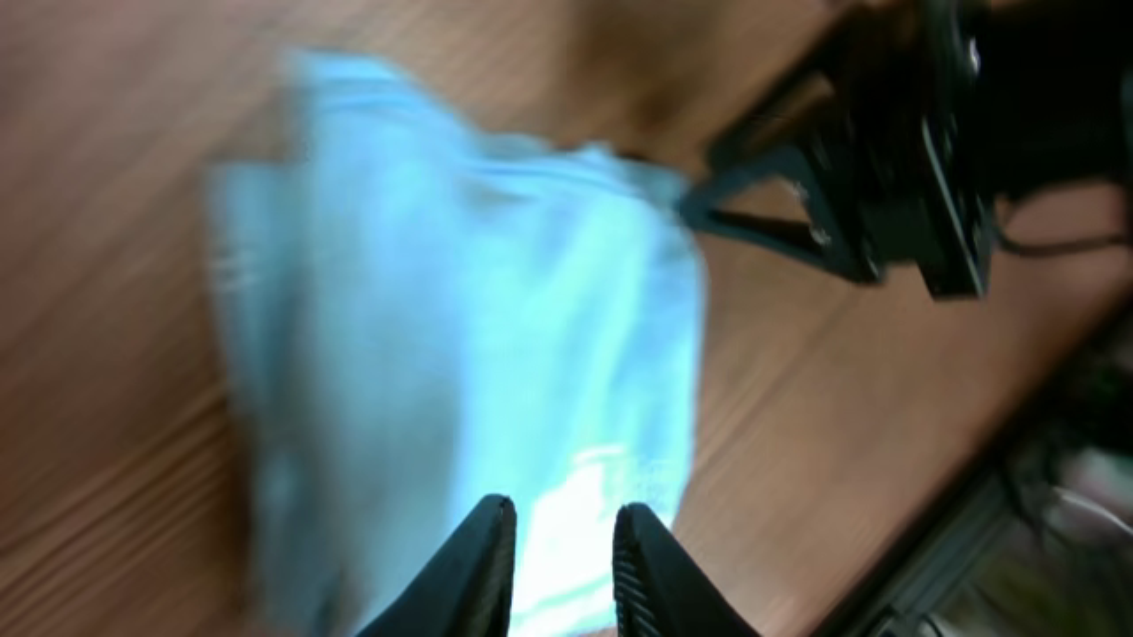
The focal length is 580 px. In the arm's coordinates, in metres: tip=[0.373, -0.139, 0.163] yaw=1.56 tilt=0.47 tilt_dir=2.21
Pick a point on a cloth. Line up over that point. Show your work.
Cloth: at (457, 282)
Going straight down, the gripper lands at: (423, 336)
Gap right in the picture ≈ 0.016 m
Gap up in the picture ≈ 0.021 m
Picture right, in the arm's axes = (cos(yaw), sin(yaw)) = (cos(1.56), sin(1.56)) = (0.011, 1.000)
Picture up, in the arm's axes = (-sin(yaw), cos(yaw)) = (-1.000, 0.011)
Move = gap right × picture right + gap up × picture up = 0.016 × (0.011, 1.000) + 0.021 × (-1.000, 0.011) = (-0.021, 0.016) m
Goal = tip + move = (0.373, -0.139) + (-0.021, 0.016) = (0.352, -0.123) m
Distance to move = √((-0.021)² + 0.016²) = 0.026 m
Lined up before moving (within 0.02 m)? 0.026 ≥ 0.02, so no
